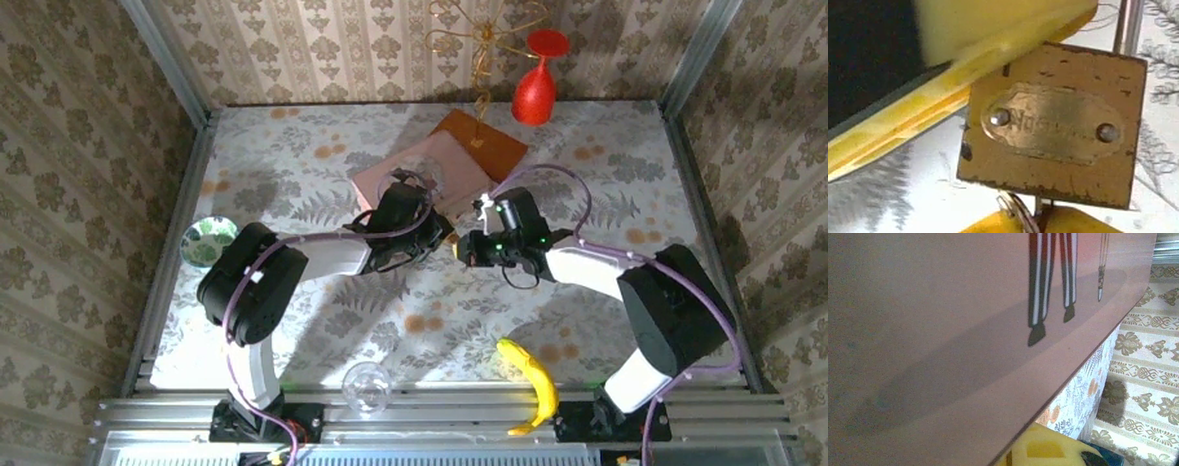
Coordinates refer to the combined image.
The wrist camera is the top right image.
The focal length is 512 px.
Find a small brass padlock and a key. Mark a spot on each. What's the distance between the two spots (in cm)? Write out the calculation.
Small brass padlock: pixel (1052, 126), depth: about 8.2 cm
Key: pixel (1026, 212), depth: about 8.7 cm
Offset in the image plane: about 1.6 cm
Depth offset = 8.7 - 8.2 = 0.5 cm
Total distance = sqrt(offset in the image plane^2 + depth offset^2) = sqrt(1.6^2 + 0.5^2) = 1.7 cm
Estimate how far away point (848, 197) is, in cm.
22.6
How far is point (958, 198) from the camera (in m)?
0.186
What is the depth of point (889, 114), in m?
0.071
